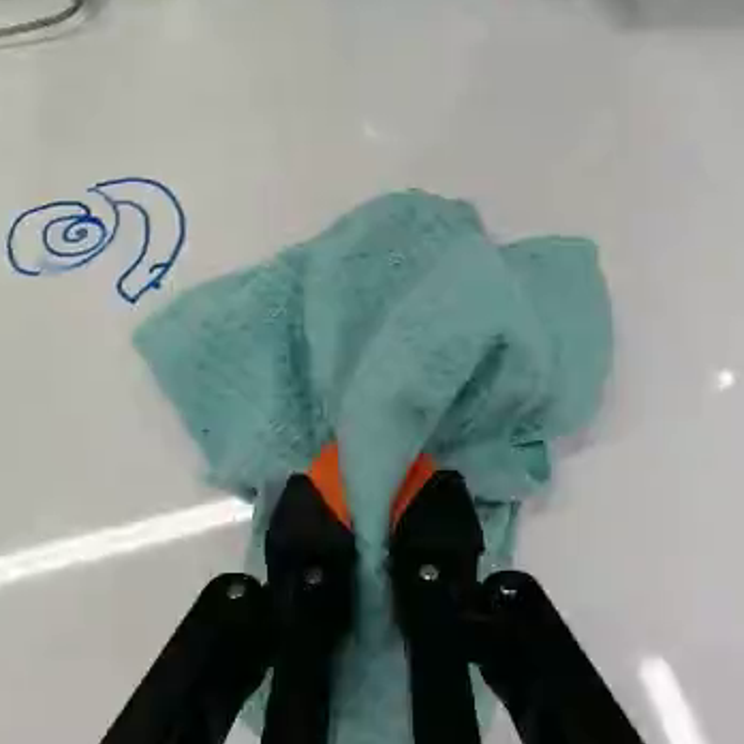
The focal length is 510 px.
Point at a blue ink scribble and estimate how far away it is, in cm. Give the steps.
Pixel: (78, 234)
Edge pixels: (23, 211), (181, 251)
Size in the image = sqrt((181 - 23)**2 + (251 - 211)**2) = 163 px
Real size ~ 8.6 cm
Depth = focal length * real size / size in the image = 510 * 8.6 / 163 = 26.9 cm
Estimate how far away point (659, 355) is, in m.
0.237
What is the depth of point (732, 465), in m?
0.216
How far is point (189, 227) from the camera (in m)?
0.260
